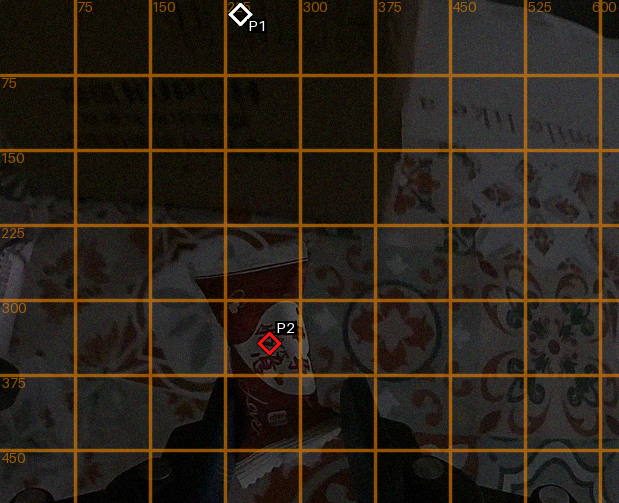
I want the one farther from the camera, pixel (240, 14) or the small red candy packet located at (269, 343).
pixel (240, 14)
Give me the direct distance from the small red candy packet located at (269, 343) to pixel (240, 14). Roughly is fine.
about 11 cm
